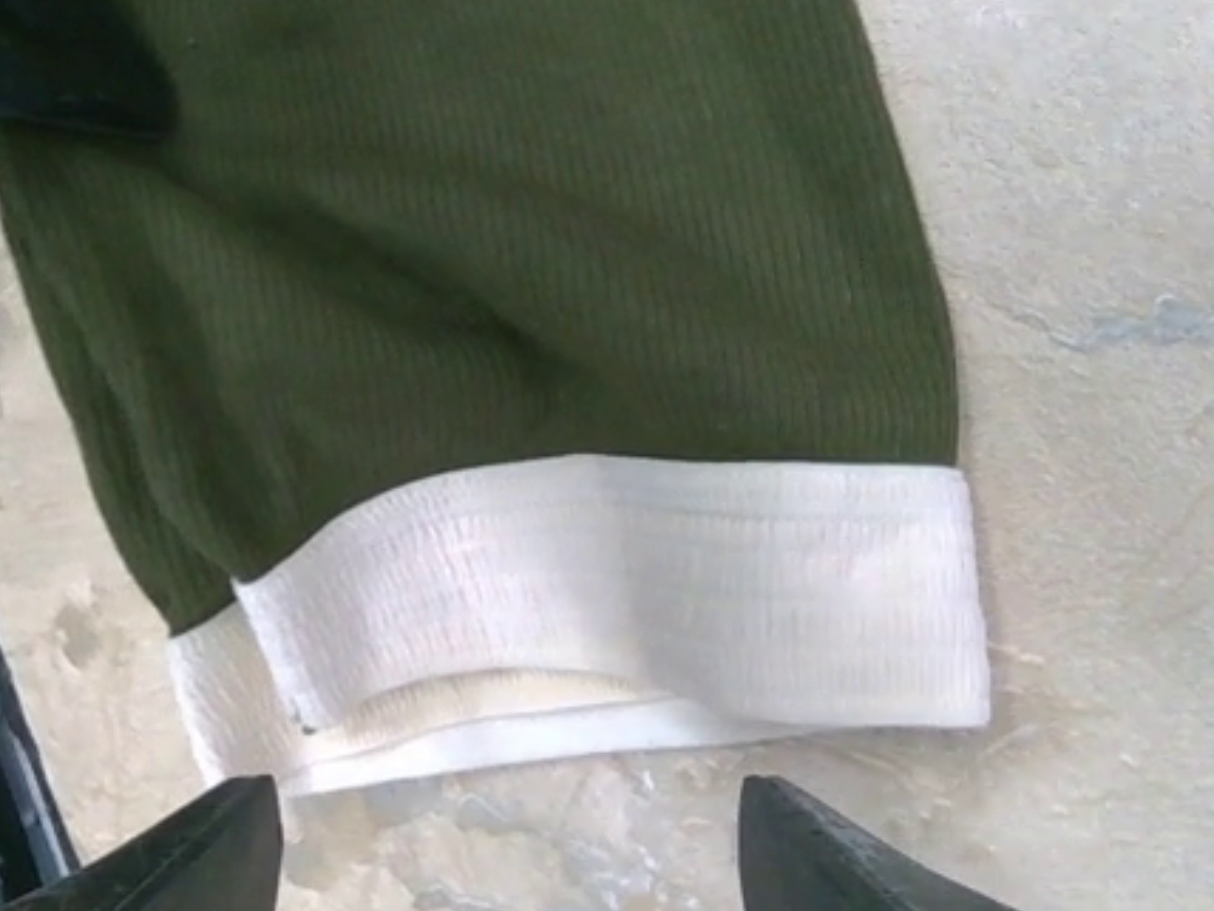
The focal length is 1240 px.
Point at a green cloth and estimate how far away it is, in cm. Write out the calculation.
Location: (517, 228)
Edge pixels: (9, 238), (868, 51)
Span in pixels = √((868 − 9)² + (238 − 51)²) = 879 px
Actual span ≈ 12.9 cm
Depth = focal length × actual span ÷ span in pixels = 1240 × 12.9 ÷ 879 = 18.2 cm
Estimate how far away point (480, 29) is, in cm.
19.6
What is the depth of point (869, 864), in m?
0.11
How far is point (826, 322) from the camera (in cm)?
18.3
